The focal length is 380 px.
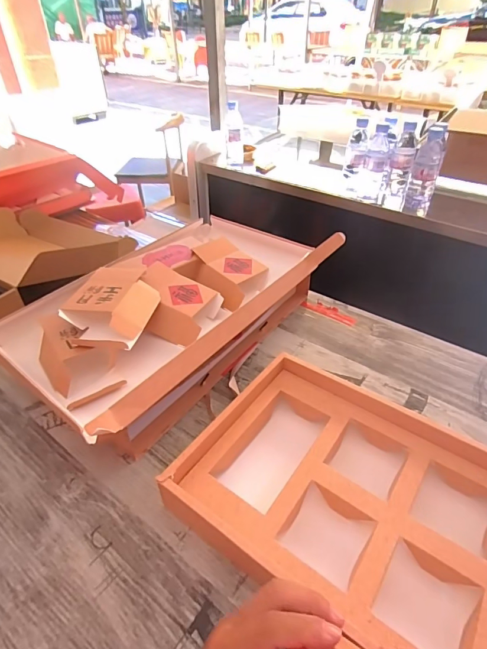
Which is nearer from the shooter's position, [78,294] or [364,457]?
[364,457]

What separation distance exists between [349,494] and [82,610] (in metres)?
0.318

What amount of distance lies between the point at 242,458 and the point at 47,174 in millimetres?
1056

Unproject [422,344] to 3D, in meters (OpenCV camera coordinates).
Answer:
(0.337, 0.038, 0.720)

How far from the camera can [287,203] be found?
2087 millimetres

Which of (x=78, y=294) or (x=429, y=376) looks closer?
(x=78, y=294)

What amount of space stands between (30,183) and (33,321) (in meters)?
0.714

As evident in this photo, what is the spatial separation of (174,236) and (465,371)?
63.1cm

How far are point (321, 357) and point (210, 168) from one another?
93.7 centimetres

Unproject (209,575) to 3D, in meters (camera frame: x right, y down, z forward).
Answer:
(-0.038, 0.280, 0.427)

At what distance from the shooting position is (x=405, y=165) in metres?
1.006

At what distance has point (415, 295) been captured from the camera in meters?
1.148

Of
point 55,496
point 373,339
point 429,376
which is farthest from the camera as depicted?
point 373,339

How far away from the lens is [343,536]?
1.452ft

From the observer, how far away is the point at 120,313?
1.826ft

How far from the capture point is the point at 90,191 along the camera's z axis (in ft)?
4.025

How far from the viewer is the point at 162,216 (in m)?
2.002

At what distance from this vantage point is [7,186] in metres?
1.038

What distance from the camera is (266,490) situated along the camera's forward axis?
481 mm

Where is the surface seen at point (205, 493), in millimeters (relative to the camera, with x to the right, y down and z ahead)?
(-44, 201, 454)

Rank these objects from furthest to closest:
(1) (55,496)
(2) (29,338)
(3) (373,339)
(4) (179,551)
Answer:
(3) (373,339)
(2) (29,338)
(1) (55,496)
(4) (179,551)

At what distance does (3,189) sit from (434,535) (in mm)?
1205

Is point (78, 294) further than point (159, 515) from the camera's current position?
Yes
